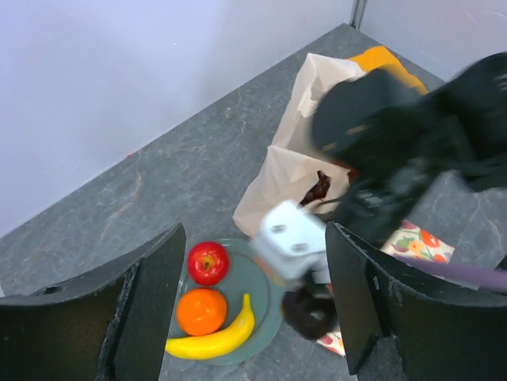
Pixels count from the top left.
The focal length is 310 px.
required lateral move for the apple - Left
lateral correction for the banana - Left
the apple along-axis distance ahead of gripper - 0.17 m
